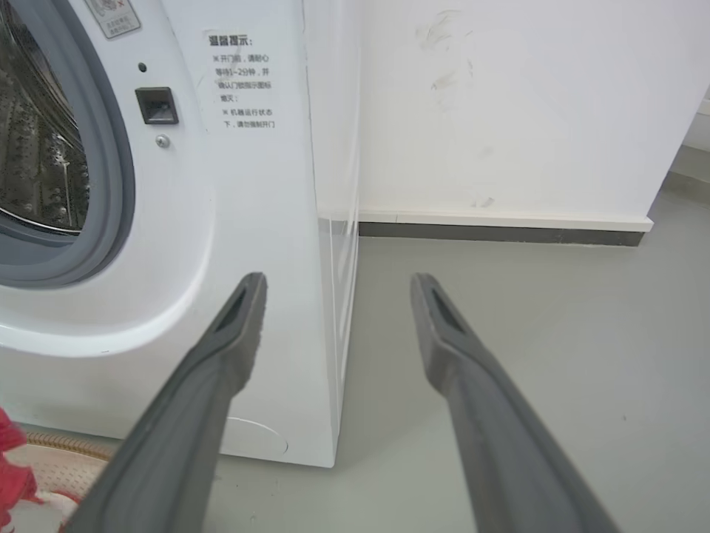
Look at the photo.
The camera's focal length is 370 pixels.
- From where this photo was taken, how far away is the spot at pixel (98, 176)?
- ~24.9 cm.
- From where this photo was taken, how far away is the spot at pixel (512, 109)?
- ~73.3 cm.
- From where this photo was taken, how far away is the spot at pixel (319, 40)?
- ~21.6 cm.
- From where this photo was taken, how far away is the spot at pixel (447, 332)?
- ~9.2 cm.
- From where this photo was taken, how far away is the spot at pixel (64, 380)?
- ~40.3 cm.
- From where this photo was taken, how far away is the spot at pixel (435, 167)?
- ~82.1 cm.
